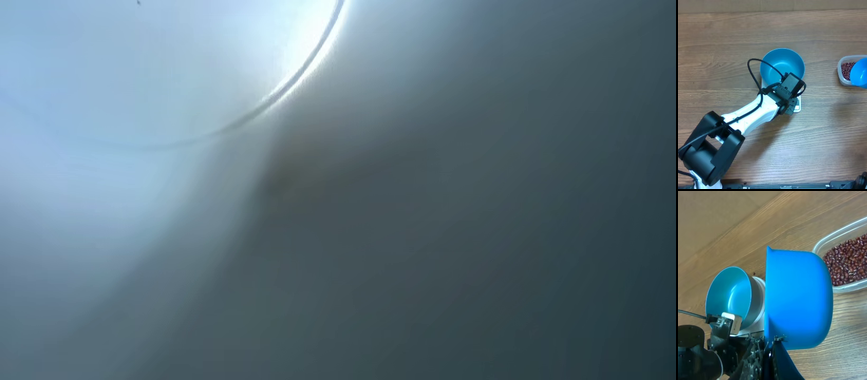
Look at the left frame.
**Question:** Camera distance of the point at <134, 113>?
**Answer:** 7.4 cm

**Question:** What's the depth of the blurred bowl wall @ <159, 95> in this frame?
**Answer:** 7.4 cm

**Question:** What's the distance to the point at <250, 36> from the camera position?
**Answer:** 7.2 cm

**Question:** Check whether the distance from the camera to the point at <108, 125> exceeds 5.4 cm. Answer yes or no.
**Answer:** yes

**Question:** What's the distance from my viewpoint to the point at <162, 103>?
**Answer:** 7.4 cm

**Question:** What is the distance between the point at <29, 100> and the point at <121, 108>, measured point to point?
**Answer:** 1.9 cm

